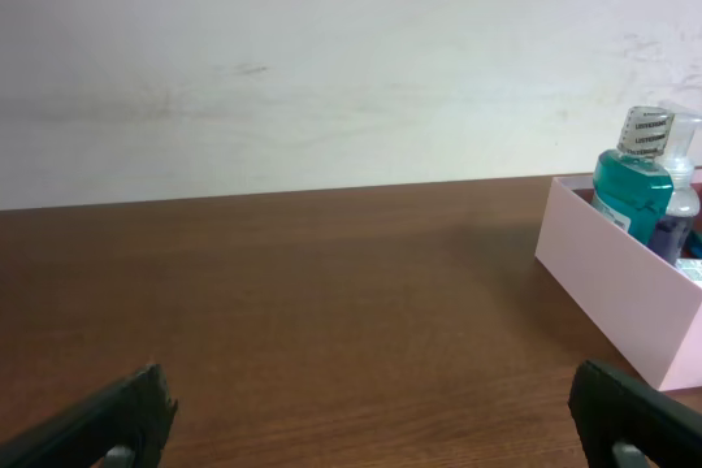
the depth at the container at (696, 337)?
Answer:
27.9 centimeters
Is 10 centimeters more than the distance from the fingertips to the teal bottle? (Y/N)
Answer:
N
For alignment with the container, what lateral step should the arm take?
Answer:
right 21.4 centimeters
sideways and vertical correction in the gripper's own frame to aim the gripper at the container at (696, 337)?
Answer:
right 21.4 centimeters, then down 11.2 centimeters
